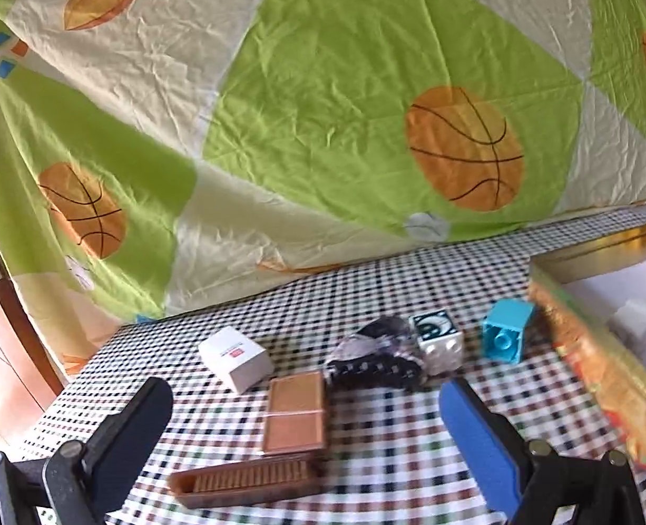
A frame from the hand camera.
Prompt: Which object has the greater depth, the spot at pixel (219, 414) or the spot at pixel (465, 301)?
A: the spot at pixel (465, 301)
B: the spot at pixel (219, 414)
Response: A

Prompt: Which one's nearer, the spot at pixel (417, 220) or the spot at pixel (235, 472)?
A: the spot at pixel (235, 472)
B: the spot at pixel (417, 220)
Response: A

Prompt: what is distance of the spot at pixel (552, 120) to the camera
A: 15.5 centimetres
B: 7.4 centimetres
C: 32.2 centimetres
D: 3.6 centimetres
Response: C

